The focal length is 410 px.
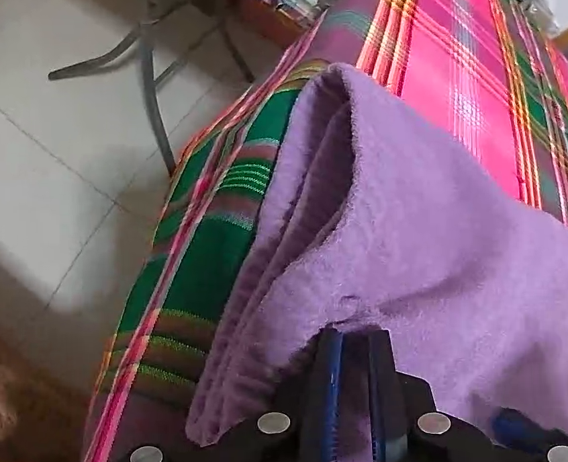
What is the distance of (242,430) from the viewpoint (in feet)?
0.254

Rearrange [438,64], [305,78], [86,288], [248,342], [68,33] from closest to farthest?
[248,342] < [305,78] < [438,64] < [86,288] < [68,33]

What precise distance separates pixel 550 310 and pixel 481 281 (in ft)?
0.241

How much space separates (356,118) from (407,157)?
2.9cm

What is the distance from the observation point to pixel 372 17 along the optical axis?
23.6 cm

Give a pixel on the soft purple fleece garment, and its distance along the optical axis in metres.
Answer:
(428, 229), 0.151 metres

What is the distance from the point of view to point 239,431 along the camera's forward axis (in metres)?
0.077

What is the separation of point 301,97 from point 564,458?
15.2 centimetres

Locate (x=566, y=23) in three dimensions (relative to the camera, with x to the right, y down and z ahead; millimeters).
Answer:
(1000, -786, 1120)

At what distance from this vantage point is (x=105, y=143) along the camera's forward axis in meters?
0.861

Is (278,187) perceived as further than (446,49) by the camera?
No

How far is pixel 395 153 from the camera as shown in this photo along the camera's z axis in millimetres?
144

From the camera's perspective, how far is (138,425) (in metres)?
0.105

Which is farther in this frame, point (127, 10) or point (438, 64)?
point (127, 10)

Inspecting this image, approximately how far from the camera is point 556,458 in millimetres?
56

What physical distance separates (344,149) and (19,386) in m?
0.384

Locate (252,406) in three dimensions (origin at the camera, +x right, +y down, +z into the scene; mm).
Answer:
(-9, 44, 98)

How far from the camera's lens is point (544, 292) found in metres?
0.189
